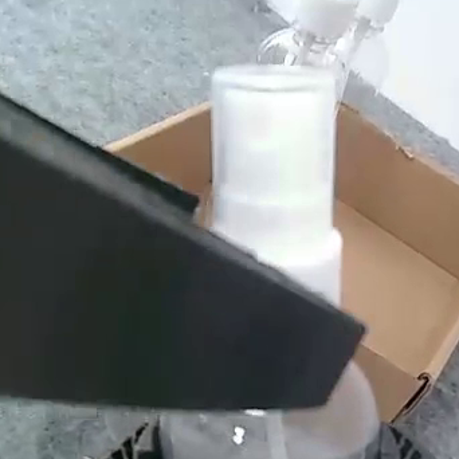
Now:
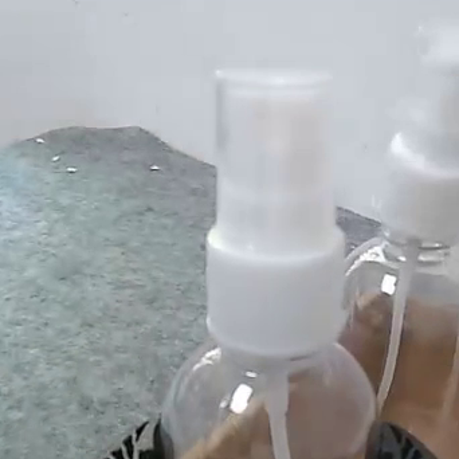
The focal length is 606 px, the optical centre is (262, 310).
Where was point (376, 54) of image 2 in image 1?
out of view
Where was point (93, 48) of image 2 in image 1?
out of view
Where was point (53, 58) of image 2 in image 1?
out of view
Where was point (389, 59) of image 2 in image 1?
out of view
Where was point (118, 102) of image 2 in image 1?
out of view
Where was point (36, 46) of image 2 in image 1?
out of view
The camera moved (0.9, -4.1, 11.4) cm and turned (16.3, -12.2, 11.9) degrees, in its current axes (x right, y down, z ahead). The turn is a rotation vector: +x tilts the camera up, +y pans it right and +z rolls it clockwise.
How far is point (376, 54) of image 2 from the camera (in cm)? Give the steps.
Same point in image 1: out of view, so can't triangulate
Estimated depth ≈ 43.5 cm
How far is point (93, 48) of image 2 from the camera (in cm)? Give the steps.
Same point in image 1: out of view, so can't triangulate
Estimated depth ≈ 61.4 cm
